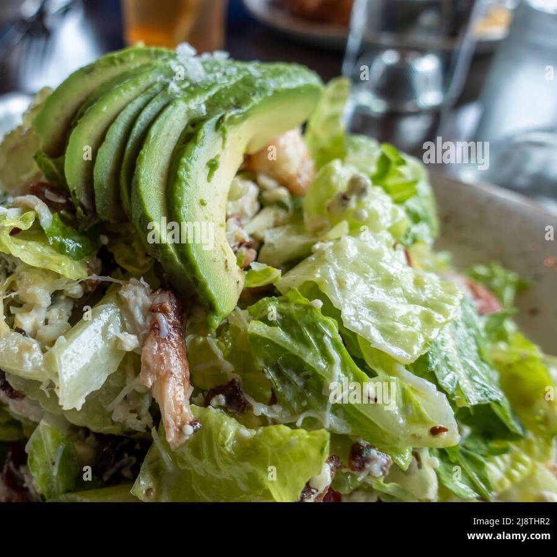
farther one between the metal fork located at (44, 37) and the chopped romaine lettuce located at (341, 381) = the metal fork
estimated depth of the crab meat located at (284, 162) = 268 millimetres
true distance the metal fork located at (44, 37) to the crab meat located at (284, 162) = 369 millimetres
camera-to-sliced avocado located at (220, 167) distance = 233 millimetres
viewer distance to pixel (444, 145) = 474 millimetres
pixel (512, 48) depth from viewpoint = 440 millimetres
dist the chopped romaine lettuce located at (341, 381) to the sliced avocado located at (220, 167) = 68 millimetres
